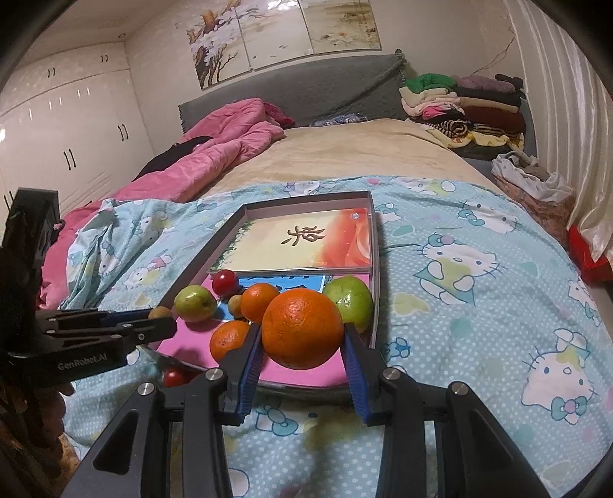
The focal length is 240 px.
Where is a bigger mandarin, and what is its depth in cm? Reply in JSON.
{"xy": [301, 324], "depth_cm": 9.8}
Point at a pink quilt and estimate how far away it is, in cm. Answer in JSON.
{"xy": [237, 120], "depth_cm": 140.3}
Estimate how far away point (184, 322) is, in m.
0.24
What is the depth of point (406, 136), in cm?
77.4
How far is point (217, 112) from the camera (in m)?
1.51
